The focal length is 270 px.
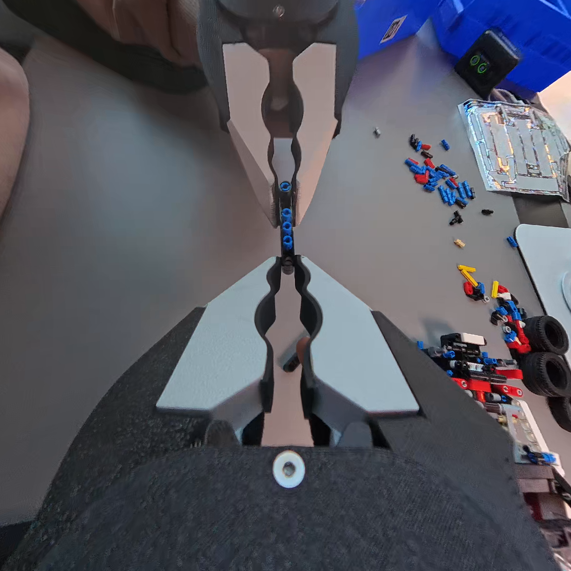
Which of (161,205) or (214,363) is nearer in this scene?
(214,363)

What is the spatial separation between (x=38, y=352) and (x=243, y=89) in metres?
0.200

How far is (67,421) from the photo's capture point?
0.531 feet

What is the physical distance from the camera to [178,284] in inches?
8.11

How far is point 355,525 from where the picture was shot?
0.043 m

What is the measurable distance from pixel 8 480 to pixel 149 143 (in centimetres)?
24.7

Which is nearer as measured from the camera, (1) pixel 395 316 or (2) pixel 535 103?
(1) pixel 395 316

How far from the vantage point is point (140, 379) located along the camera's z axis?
2.80 inches

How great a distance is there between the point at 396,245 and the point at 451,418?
0.251m

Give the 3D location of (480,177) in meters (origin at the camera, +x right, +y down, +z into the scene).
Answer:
(0.283, -0.156, 0.377)

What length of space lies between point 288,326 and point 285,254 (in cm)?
9.3

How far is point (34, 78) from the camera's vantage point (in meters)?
0.221

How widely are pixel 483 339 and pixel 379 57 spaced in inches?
16.56

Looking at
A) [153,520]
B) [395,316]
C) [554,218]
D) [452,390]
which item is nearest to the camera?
[153,520]

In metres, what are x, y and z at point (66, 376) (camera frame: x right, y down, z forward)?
(-0.136, 0.056, 0.169)

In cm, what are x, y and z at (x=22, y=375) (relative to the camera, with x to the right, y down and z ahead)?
(-15.6, 5.4, 16.3)

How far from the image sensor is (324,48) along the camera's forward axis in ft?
0.493

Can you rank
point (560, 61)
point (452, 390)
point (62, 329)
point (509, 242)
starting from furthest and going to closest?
1. point (560, 61)
2. point (509, 242)
3. point (62, 329)
4. point (452, 390)

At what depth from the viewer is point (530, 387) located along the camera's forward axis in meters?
0.273

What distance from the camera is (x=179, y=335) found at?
85 mm

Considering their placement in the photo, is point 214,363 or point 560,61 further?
point 560,61

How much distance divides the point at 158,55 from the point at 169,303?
23.5cm

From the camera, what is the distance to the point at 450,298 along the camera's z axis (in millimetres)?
286
